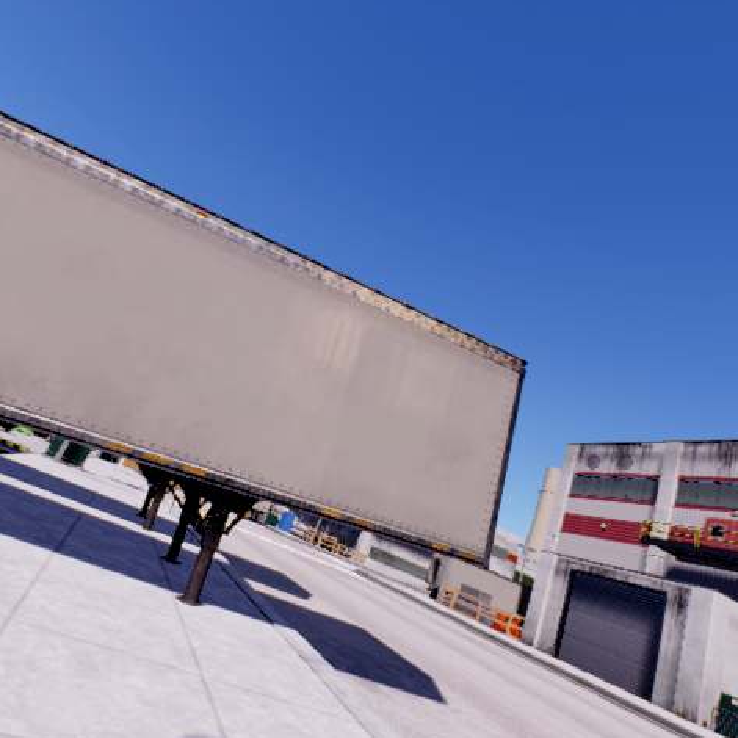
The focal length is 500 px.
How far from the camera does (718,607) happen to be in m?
21.1

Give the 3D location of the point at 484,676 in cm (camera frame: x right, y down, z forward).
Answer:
(243, 661, 1109)

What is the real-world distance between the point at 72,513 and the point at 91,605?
4.74 metres

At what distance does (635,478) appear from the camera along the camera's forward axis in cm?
3604

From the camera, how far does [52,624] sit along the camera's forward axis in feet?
9.83

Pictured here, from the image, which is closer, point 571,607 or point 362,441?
point 362,441

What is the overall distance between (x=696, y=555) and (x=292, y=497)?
3111 centimetres

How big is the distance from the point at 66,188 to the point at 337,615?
966 centimetres

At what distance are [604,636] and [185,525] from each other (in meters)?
24.2

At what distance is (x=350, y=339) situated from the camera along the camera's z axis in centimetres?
614

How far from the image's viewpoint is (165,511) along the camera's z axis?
51.1 ft

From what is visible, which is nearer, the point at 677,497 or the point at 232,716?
the point at 232,716

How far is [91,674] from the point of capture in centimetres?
258

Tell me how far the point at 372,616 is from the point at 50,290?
38.5 ft

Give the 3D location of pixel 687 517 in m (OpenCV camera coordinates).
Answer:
(18.81, 8.90, 31.95)

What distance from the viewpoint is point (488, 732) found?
20.7 feet

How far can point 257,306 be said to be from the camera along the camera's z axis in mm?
5667

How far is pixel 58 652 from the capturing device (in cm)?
266

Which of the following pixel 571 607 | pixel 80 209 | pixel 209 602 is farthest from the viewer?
pixel 571 607

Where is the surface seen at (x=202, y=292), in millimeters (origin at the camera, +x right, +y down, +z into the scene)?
(-1860, -852, 5402)

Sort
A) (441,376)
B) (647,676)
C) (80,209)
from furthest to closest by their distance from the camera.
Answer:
(647,676) > (441,376) > (80,209)

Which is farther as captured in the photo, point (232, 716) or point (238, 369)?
point (238, 369)

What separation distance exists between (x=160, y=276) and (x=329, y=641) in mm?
5951
